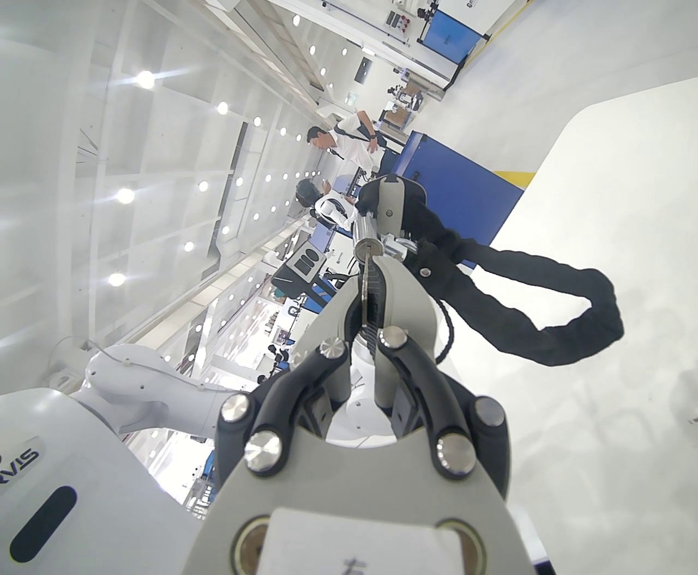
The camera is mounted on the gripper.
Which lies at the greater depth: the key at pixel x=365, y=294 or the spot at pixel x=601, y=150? spot at pixel x=601, y=150
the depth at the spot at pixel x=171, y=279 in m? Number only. 4.64
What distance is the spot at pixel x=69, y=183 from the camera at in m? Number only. 2.56
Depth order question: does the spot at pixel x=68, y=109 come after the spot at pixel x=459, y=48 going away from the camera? No.
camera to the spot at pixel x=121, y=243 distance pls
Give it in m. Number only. 3.43
